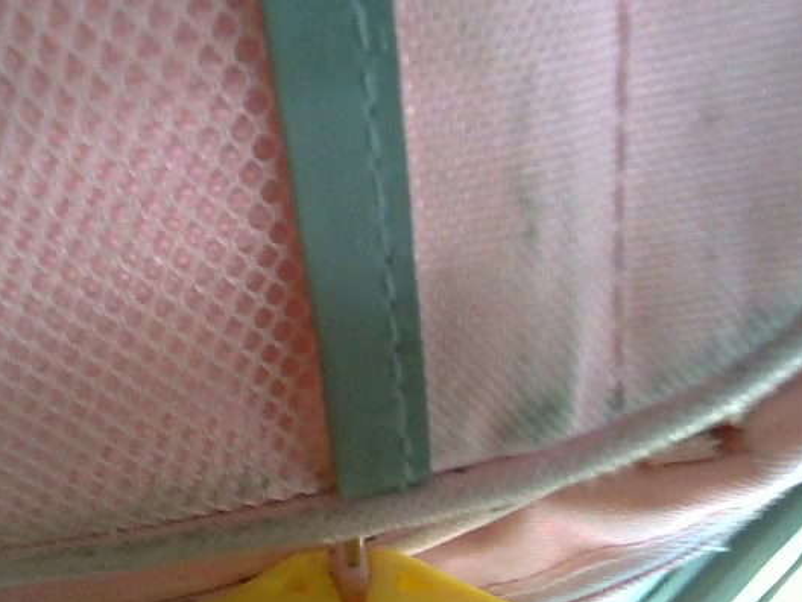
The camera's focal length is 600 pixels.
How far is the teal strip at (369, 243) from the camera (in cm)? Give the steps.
Real size ≈ 1.4 cm
Edges: (303, 250), (412, 239)
Size in the image = √((412 − 303)² + (250 − 239)²) = 110 px
Depth = focal length × real size ÷ size in the image = 600 × 1.4 ÷ 110 = 7.6 cm
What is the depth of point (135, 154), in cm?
6.7
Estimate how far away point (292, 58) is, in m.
0.064
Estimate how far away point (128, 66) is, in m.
0.063
